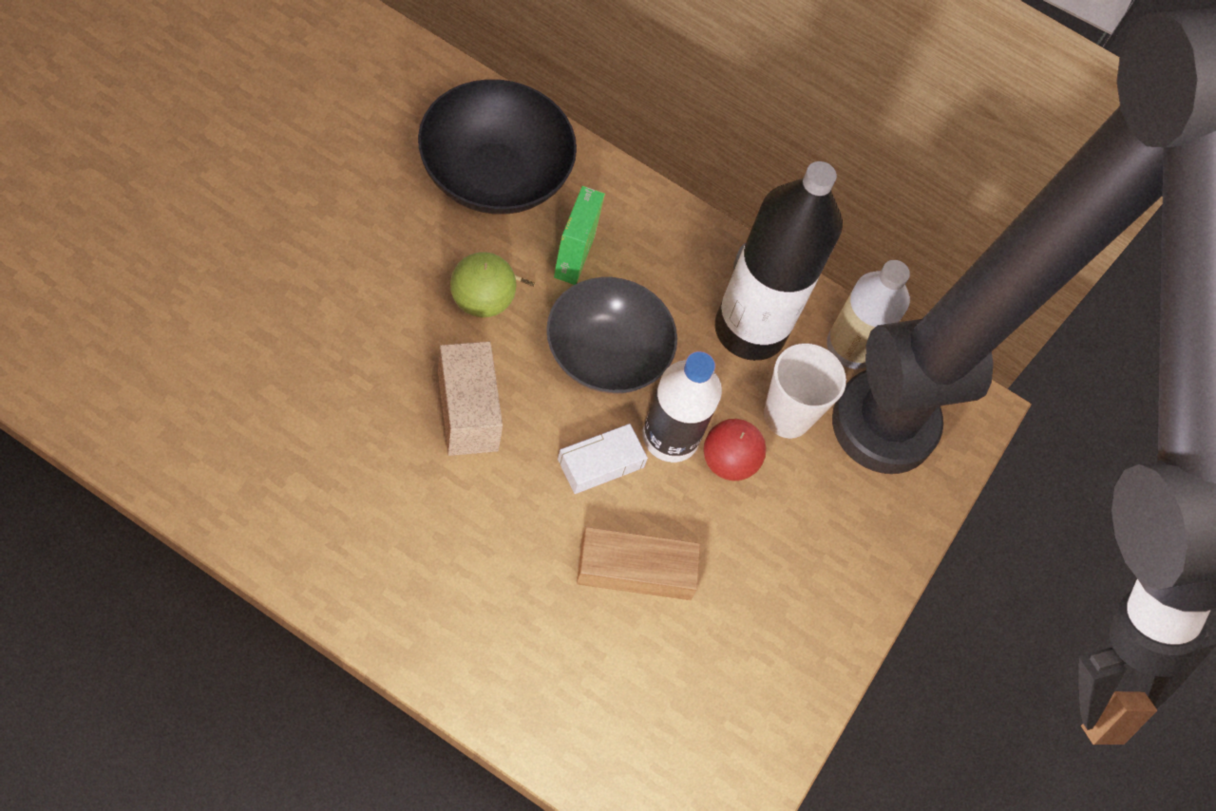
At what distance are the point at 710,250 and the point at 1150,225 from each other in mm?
1423

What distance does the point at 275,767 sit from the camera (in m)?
2.16

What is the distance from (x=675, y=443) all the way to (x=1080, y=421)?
1.28m

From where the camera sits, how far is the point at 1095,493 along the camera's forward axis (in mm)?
2556

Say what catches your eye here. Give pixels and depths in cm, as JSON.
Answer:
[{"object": "box", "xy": [602, 459], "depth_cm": 159.7}]

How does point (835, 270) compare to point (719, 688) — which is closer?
point (719, 688)

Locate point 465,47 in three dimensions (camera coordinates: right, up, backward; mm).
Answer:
(-234, 590, -2423)

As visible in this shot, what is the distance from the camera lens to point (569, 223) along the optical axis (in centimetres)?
164.8

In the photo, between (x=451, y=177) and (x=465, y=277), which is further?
(x=451, y=177)

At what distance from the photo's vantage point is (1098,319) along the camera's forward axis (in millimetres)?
2723

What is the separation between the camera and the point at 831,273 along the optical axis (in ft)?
7.61

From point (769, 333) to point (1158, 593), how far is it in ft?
2.05

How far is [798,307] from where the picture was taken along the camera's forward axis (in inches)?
63.67

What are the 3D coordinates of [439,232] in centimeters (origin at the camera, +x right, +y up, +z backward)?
(-19.9, 20.4, -172.9)

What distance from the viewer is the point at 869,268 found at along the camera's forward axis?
7.408ft

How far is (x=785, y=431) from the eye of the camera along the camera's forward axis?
1655 millimetres

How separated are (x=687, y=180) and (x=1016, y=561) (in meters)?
0.85

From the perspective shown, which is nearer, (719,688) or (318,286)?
(719,688)
